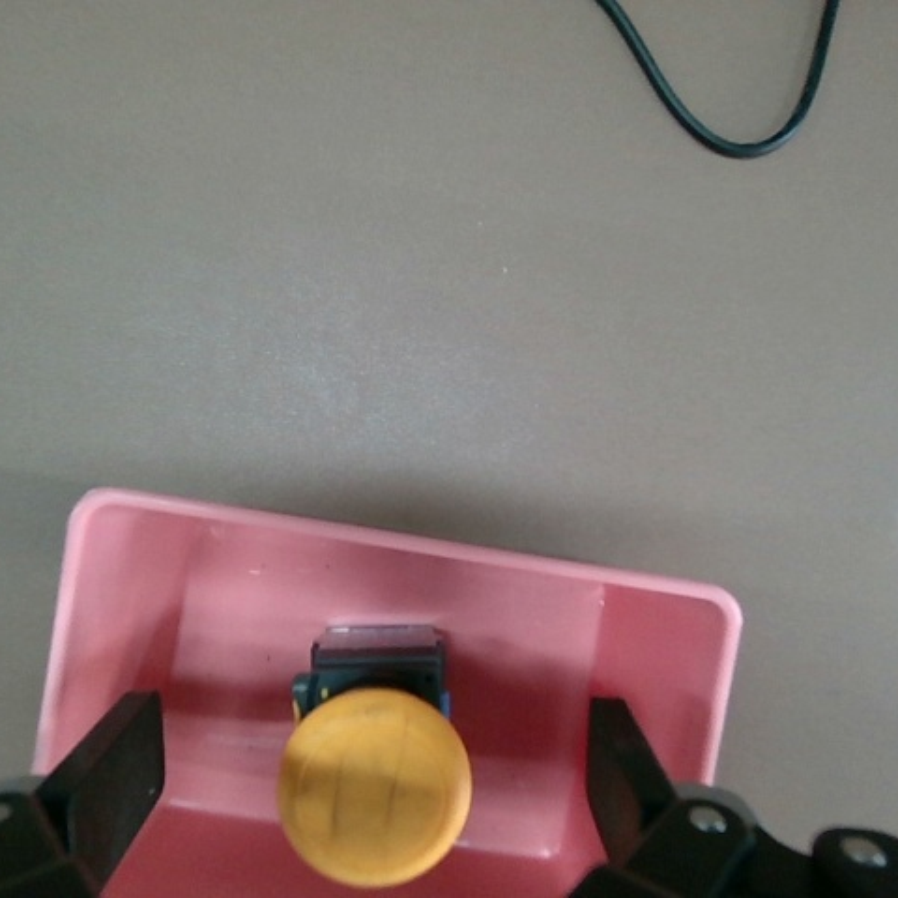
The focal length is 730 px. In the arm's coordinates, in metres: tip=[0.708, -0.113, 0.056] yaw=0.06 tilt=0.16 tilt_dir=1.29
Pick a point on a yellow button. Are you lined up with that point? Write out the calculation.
Yellow button: at (376, 766)
Where the gripper would land: (381, 715)
Gap right in the picture: about -0.001 m
Gap up in the picture: about -0.002 m
Picture right, in the arm's axes = (cos(yaw), sin(yaw)) = (cos(0.06), sin(0.06)) = (0.998, 0.060)
Picture up, in the arm's axes = (-sin(yaw), cos(yaw)) = (-0.060, 0.998)
Move = gap right * picture right + gap up * picture up = -0.001 * (0.998, 0.060) + (-0.002) * (-0.060, 0.998) = (-0.001, -0.002) m
New position = tip + move = (0.708, -0.113) + (-0.001, -0.002) = (0.707, -0.115) m
Length of the move = sqrt((-0.001)^2 + (-0.002)^2) = 0.002 m
Lined up (within 0.02 m)? 0.002 < 0.02, so yes
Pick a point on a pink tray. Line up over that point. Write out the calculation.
Pink tray: at (197, 603)
Where the gripper would land: (381, 715)
Gap right in the picture: about -0.056 m
Gap up in the picture: about 0.016 m
Picture right, in the arm's axes = (cos(yaw), sin(yaw)) = (cos(0.06), sin(0.06)) = (0.998, 0.060)
Picture up, in the arm's axes = (-sin(yaw), cos(yaw)) = (-0.060, 0.998)
Move = gap right * picture right + gap up * picture up = -0.056 * (0.998, 0.060) + 0.016 * (-0.060, 0.998) = (-0.057, 0.013) m
New position = tip + move = (0.708, -0.113) + (-0.057, 0.013) = (0.651, -0.100) m
Length of the move = sqrt((-0.057)^2 + 0.013^2) = 0.058 m
Lined up before the move (within 0.02 m)? 0.058 >= 0.02, so no
